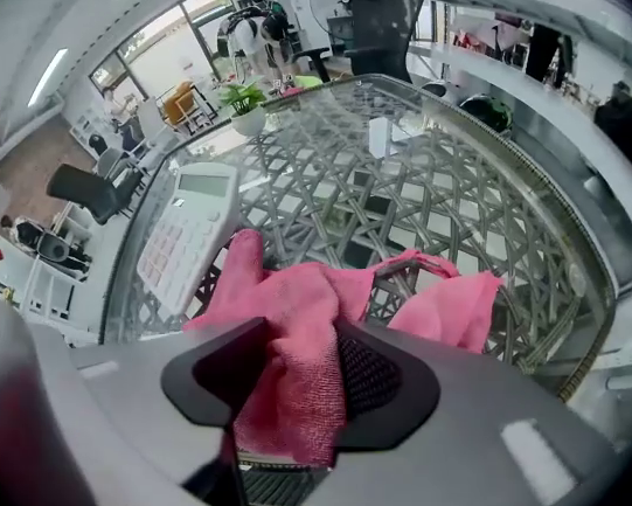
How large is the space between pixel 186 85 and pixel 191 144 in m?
2.631

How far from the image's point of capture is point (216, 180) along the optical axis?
15.1 centimetres

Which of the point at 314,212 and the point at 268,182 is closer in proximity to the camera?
the point at 314,212

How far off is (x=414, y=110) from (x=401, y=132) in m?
0.091

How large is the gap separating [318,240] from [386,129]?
205 mm

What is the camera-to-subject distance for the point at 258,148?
0.840ft

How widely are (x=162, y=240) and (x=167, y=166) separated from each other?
0.310 metres

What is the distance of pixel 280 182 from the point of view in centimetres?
20.7

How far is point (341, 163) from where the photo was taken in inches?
7.84

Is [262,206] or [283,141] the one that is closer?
[262,206]

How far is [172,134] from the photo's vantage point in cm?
113.5

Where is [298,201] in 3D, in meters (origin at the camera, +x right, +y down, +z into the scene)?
(-0.019, -0.057, 0.187)

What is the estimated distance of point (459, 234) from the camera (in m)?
0.134

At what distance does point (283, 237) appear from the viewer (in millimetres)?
171

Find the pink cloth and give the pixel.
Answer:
(303, 298)

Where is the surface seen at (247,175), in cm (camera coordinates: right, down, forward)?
(-10.1, -11.3, 22.9)

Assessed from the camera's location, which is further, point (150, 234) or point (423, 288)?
point (150, 234)

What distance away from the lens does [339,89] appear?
30.5 cm
